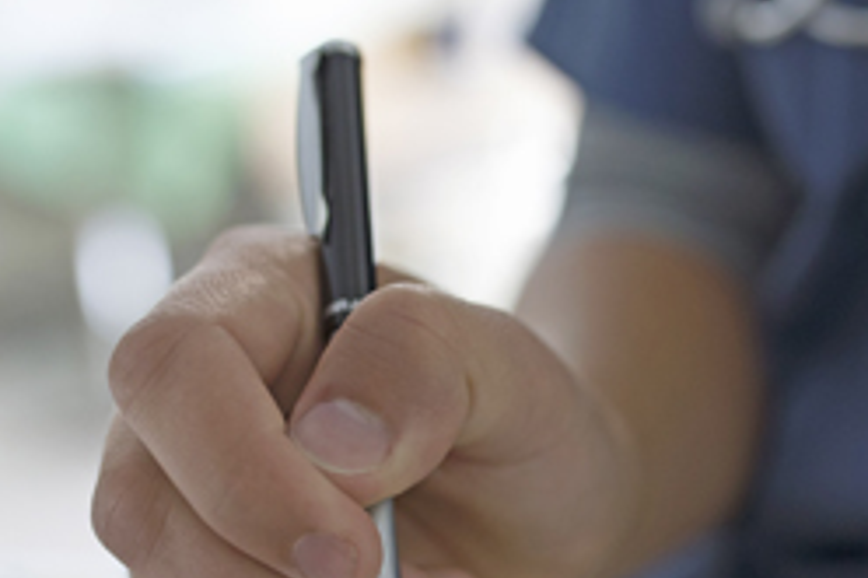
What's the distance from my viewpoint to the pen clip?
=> The depth is 43.4 cm.
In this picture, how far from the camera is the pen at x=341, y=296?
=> Looks like 42.2 cm.
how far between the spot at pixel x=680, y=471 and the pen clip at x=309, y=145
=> About 21.4 cm.
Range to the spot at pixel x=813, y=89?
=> 60.0 cm or so.
